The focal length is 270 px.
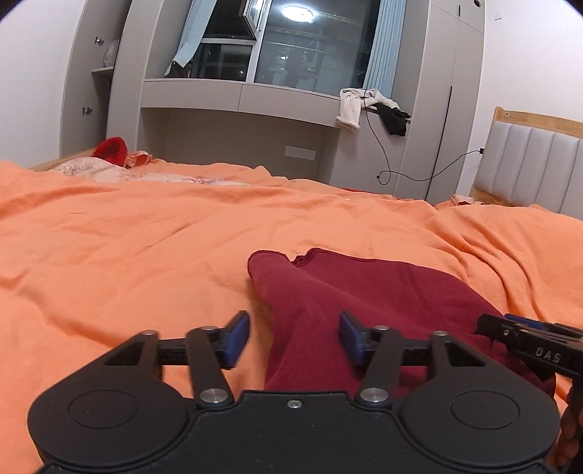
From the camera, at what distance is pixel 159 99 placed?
144.4cm

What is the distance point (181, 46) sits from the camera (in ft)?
5.071

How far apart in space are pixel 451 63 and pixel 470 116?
434mm

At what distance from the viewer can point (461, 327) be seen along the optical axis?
0.202 m

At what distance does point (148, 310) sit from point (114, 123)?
1921 mm

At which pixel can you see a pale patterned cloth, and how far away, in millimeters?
(95, 171), 691 millimeters

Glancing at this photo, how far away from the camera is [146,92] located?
1402mm

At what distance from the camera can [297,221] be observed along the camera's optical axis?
46.0cm

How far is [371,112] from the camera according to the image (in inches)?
61.49

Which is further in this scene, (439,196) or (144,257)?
(439,196)

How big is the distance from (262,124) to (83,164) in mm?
1606

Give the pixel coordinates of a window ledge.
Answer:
(237, 98)

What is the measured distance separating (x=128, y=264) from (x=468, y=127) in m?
2.201

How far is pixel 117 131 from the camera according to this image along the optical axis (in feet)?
4.835

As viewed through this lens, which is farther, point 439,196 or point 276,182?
point 439,196

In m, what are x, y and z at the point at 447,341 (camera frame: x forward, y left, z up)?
(0.087, -0.057, -0.034)

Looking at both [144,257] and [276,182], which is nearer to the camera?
[144,257]

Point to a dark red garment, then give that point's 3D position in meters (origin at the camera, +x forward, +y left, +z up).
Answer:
(364, 292), at (0.244, -0.063, -0.037)

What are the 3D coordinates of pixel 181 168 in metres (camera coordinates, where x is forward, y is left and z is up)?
(1.038, 0.477, 0.349)

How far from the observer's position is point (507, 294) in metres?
0.345

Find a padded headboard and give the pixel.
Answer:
(528, 164)

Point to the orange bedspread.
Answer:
(128, 248)
